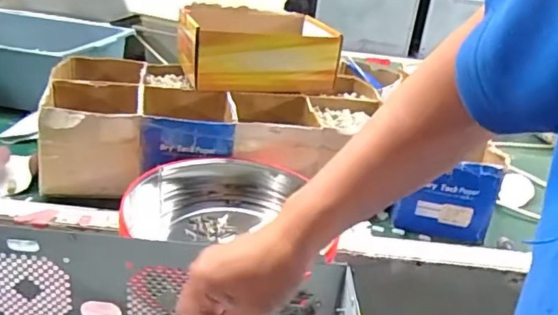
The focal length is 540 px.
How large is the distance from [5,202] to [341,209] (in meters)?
0.506

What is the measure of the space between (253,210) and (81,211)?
216mm

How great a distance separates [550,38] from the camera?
0.841 feet

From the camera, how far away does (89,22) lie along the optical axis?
1.178 metres

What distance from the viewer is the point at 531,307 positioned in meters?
0.193

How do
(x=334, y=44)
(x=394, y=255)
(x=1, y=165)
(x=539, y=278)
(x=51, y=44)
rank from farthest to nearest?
(x=51, y=44)
(x=334, y=44)
(x=1, y=165)
(x=394, y=255)
(x=539, y=278)

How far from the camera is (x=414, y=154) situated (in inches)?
13.74

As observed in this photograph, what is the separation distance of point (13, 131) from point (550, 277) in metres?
0.885

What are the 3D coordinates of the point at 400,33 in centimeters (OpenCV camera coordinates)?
(37.5, -38.3, 165.6)

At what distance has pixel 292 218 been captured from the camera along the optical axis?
0.350 metres

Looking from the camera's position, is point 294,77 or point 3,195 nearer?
point 3,195

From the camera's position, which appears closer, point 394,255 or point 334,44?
point 394,255

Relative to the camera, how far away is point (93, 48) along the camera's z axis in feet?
3.227

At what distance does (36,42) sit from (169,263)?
0.830 meters

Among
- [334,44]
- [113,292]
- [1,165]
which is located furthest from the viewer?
[334,44]

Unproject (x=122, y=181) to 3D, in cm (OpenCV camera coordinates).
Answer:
(-20.5, 3.1, 70.9)

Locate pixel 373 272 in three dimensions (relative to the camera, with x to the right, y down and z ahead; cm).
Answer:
(12.0, 14.6, 67.3)

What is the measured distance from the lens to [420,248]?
0.694m

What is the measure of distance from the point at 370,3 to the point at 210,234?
46.33 inches

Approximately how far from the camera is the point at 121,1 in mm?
1181

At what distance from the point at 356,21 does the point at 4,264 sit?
1359 millimetres

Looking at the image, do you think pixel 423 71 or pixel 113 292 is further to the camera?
pixel 113 292

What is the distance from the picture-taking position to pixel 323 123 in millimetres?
817
